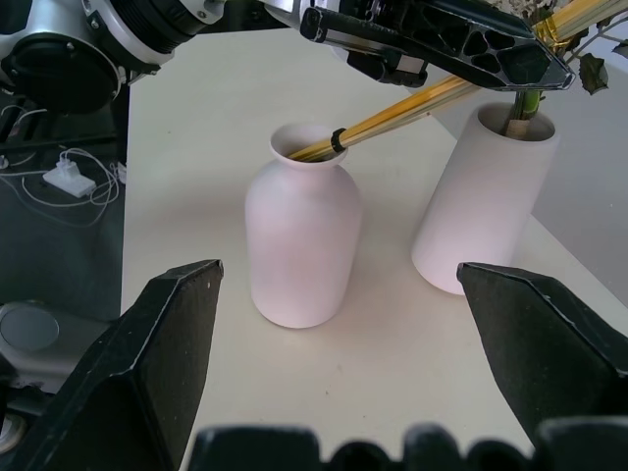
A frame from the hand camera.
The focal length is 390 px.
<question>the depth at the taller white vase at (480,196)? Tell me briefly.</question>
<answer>10.5 inches from the camera.</answer>
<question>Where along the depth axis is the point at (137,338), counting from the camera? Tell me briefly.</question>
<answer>2.4 inches.</answer>
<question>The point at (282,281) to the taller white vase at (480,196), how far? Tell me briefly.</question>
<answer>About 5.8 inches.</answer>
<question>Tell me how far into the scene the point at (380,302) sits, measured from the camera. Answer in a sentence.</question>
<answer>The point at (380,302) sits about 12.6 inches away.</answer>
